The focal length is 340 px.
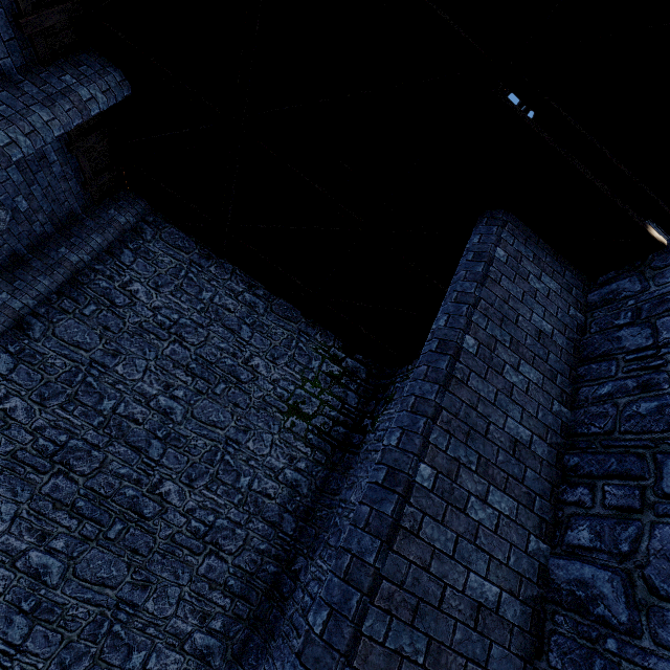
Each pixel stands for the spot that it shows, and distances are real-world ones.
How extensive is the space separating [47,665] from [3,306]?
22.3 ft

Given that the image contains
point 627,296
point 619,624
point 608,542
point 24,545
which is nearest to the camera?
point 619,624

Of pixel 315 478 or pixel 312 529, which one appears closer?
pixel 312 529

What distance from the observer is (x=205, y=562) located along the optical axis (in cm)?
721

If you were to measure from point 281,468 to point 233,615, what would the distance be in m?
3.00

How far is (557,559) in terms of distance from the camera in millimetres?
3107

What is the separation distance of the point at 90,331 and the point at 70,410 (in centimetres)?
181

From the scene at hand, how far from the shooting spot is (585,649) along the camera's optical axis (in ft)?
8.43

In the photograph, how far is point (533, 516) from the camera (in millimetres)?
3256

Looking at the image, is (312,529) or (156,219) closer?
(312,529)

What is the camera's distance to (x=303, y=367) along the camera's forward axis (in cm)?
941

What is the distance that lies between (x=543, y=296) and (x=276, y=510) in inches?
285

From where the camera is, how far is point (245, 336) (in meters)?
9.09

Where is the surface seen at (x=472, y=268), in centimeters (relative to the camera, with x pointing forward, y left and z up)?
(425, -174, 84)

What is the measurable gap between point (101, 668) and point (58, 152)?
9792mm

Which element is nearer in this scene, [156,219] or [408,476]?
[408,476]

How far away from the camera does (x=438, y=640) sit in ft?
8.43

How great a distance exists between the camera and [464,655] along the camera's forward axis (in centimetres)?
260

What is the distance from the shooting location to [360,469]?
25.4 feet

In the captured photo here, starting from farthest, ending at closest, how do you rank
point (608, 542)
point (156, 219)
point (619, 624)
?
1. point (156, 219)
2. point (608, 542)
3. point (619, 624)

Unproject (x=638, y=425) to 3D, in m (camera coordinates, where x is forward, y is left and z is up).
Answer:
(3.21, -2.90, -0.87)

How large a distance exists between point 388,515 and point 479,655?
1.26 meters

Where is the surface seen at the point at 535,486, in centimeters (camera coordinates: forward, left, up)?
(338, -202, -153)
